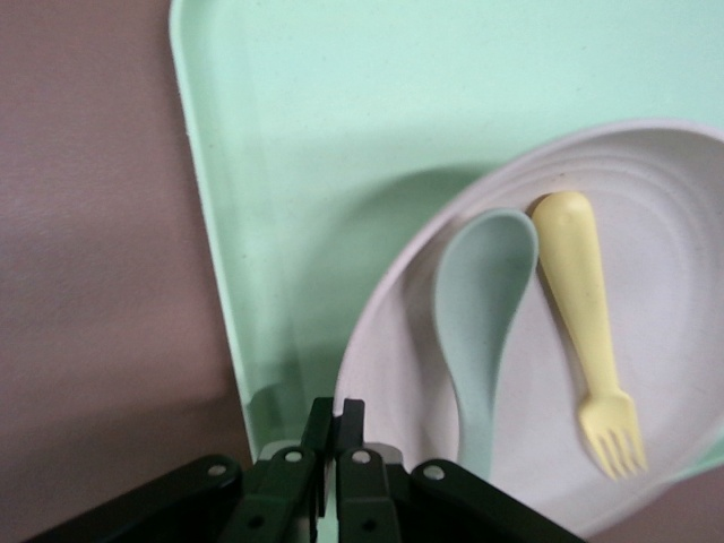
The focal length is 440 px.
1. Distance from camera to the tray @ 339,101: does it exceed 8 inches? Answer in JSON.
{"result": false}
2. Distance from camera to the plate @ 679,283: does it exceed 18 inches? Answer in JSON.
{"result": false}
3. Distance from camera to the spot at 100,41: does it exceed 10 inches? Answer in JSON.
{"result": false}
